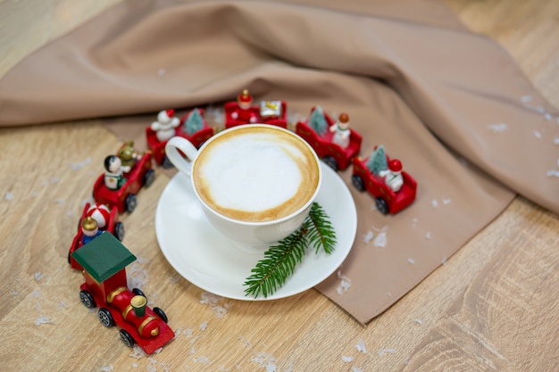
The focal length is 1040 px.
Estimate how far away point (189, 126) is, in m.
0.88
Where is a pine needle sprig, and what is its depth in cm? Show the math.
Location: (291, 253)
Endpoints: (246, 294), (328, 219)
Apparent size = √((328 − 246)² + (294 − 219)²) = 111 px
True size ≈ 8.3 cm
Distance = focal length × true size / apparent size = 1040 × 8.3 / 111 = 77.8 cm
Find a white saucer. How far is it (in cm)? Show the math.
Location: (237, 263)
Endpoints: (159, 243), (354, 238)
Apparent size = √((354 − 159)² + (243 − 238)²) = 195 px
True size ≈ 14.8 cm
Distance = focal length × true size / apparent size = 1040 × 14.8 / 195 = 78.9 cm
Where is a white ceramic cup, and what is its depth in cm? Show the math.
Location: (251, 181)
Endpoints: (165, 151), (312, 202)
Apparent size = √((312 − 165)² + (202 − 151)²) = 156 px
True size ≈ 11.5 cm
Distance = focal length × true size / apparent size = 1040 × 11.5 / 156 = 76.7 cm
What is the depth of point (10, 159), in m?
0.86
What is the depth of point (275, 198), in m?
0.76
